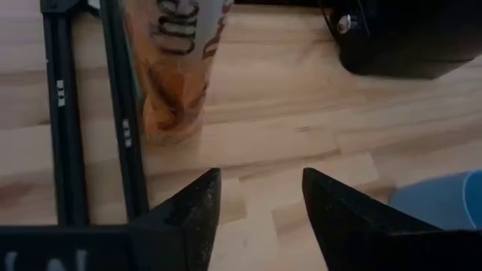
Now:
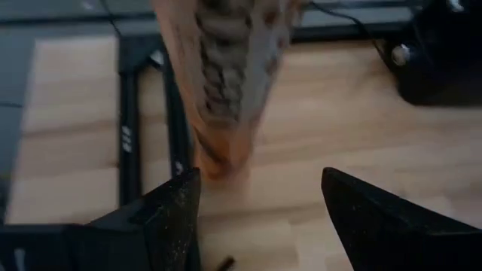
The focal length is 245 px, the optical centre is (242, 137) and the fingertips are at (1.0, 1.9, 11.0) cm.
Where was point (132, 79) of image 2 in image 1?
[64, 24]
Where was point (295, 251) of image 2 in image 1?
[244, 205]
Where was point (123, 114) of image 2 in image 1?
[56, 64]
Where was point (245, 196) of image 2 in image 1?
[196, 154]
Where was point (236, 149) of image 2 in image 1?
[191, 86]
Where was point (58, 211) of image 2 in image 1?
out of view
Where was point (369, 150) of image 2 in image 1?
[312, 112]
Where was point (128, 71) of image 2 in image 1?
[58, 14]
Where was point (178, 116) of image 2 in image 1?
[123, 71]
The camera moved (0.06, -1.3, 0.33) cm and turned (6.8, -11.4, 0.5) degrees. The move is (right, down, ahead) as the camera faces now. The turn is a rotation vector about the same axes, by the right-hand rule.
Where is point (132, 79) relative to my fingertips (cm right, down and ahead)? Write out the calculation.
Match in image 1: (64, 24)
Lens distortion: small
Corrected for the turn = (64, 24) rotated by (-6.8, 11.4, -0.5) degrees = (135, 69)
Disparity in y = 69 - 79 = -10 px
Pixels from centre = 69 - 137 = -68 px
Depth = (focal length * move down - pixels from centre * move ahead) / disparity = (245 * (-1.3) - (-68) * 0.33) / (-10) = (-318.5 - (-22.44)) / (-10) = -296.06 / (-10) = 29.6 cm
Right of the camera ~ -13.5 cm
Down from the camera ~ -7.1 cm
Offset = (right, down, depth) - fingertips = (-13.5, -7.1, 29.6) - (1.0, 1.9, 11.0) = (-14.5, -9.0, 18.6) cm
If I closed now, would that point be between the fingertips? no
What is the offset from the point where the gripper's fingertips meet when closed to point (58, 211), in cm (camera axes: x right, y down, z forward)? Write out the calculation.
Match in image 1: out of view, so can't triangulate
Depth ~ 23.6 cm
Right of the camera ~ -18.0 cm
Down from the camera ~ 7.2 cm
Offset = (right, down, depth) - fingertips = (-18.0, 7.2, 23.6) - (1.0, 1.9, 11.0) = (-19.0, 5.3, 12.6) cm
If I closed now, would that point be between the fingertips? no
